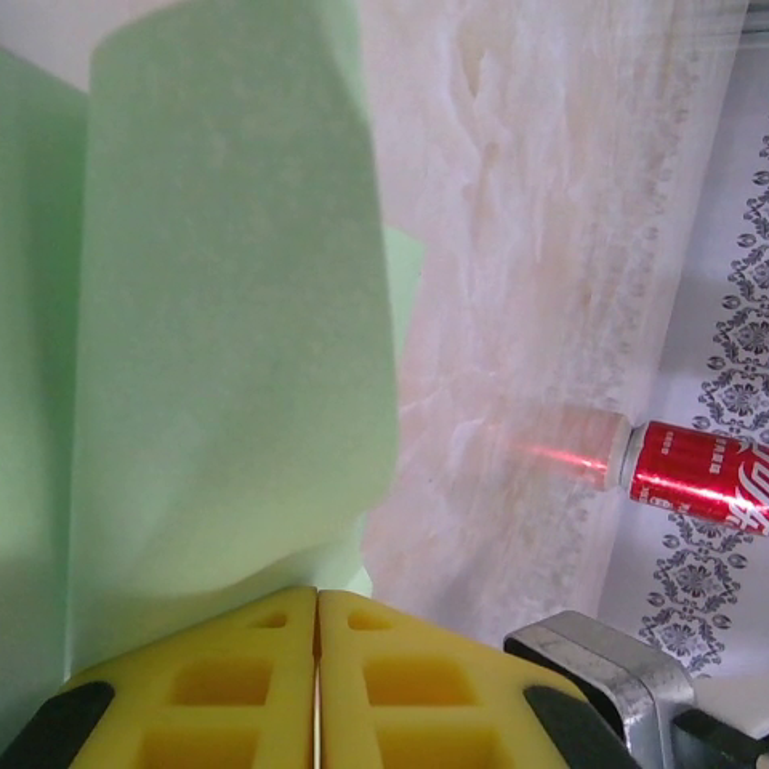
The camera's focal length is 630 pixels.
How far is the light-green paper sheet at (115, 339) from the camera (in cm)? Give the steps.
True span ~ 6.2 cm
Endpoints: (115, 36), (115, 652)
Span in the image = 652 - 36 = 616 px
Depth = focal length * true span / span in the image = 630 * 6.2 / 616 = 6.3 cm
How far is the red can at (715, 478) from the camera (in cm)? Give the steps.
True span ~ 6.2 cm
Endpoints: (705, 518), (727, 438)
Span in the image = sqrt((727 - 705)**2 + (518 - 438)**2) = 83 px
Depth = focal length * true span / span in the image = 630 * 6.2 / 83 = 47.1 cm
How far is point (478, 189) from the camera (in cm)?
13.1
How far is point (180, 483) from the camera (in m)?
0.069
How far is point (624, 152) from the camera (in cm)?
24.7
